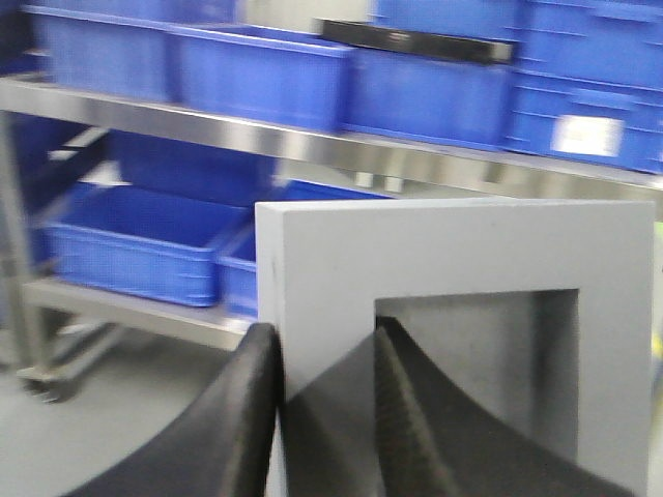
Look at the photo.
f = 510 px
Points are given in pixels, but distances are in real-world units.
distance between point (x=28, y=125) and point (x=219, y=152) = 1.5 feet
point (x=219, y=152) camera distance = 4.6 feet
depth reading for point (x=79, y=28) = 3.4 feet
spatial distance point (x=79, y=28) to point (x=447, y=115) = 2.5 feet
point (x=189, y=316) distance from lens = 4.0 feet
